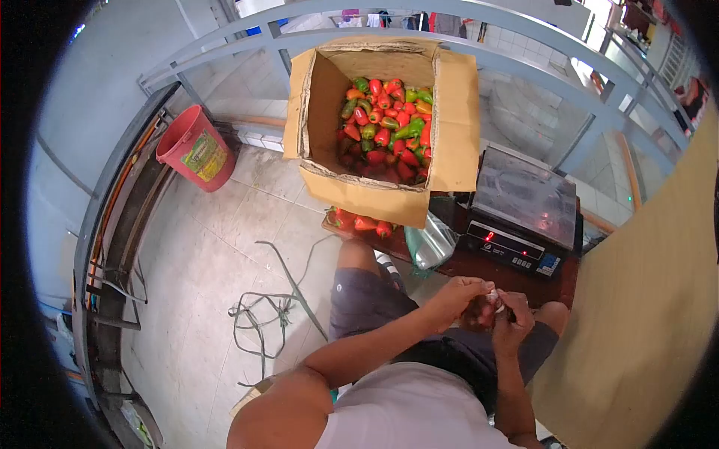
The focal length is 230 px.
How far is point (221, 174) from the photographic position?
141.0 cm

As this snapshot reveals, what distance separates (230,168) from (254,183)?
0.308m

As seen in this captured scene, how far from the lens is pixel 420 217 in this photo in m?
0.478

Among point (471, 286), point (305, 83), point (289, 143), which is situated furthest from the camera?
point (289, 143)

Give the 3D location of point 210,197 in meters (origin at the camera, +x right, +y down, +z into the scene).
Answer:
(-1.369, -0.120, 1.469)

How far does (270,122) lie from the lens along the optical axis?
4.333ft

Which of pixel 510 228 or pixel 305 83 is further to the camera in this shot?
pixel 510 228

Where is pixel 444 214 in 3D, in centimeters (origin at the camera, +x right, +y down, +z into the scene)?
(18.9, 0.7, 68.1)

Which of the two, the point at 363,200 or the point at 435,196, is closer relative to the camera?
the point at 363,200

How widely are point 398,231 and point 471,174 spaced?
286mm

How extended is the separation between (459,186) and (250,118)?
61.15 inches

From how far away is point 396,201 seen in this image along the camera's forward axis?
461 mm

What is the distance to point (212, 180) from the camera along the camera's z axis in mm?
1390

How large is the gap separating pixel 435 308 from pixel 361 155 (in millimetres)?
477

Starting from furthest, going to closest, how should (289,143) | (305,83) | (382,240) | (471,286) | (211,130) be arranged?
(211,130), (382,240), (289,143), (305,83), (471,286)

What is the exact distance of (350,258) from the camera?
572 mm

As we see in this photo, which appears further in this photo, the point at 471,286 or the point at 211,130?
the point at 211,130

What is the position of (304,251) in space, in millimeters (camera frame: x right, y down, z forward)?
(-400, 201, 1137)

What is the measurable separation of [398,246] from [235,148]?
179.6cm

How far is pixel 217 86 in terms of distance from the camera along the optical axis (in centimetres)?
214.1

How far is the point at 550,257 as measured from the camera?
0.526m

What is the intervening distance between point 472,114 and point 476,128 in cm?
2.9

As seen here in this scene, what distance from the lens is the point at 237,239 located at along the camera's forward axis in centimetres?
123.2
